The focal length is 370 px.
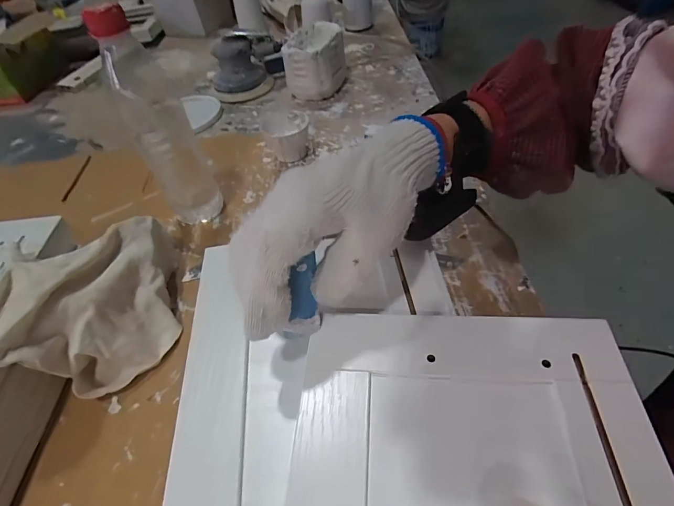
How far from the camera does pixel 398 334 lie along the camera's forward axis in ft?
0.76

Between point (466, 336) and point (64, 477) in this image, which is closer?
point (466, 336)

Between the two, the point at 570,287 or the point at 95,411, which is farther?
the point at 570,287

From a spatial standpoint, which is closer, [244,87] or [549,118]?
[549,118]

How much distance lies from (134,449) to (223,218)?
256 millimetres

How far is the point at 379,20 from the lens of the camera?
33.27 inches

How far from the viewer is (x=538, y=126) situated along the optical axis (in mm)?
249

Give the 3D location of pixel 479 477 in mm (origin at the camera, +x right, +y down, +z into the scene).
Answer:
(69, 109, 182)

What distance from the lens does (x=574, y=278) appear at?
1179 millimetres

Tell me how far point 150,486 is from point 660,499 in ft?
1.00

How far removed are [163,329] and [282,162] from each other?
0.882 feet

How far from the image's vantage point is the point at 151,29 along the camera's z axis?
0.99m

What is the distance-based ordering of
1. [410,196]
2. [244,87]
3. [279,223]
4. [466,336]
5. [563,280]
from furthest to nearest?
[563,280]
[244,87]
[466,336]
[410,196]
[279,223]

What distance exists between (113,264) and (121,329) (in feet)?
0.18

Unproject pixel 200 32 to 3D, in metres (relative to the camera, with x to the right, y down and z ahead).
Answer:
(-0.331, -0.532, 0.905)

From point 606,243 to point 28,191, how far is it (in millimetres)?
1365

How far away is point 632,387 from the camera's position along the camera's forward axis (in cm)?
19.7

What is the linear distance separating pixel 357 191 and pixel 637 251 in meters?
1.26

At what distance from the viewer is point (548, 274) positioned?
1192 mm

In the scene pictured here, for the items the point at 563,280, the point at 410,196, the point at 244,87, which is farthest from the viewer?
the point at 563,280

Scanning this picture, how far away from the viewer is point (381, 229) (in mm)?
197

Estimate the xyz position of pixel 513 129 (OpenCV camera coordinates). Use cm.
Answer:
(11.8, -8.2, 24.9)

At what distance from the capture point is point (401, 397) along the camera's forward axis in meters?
0.21
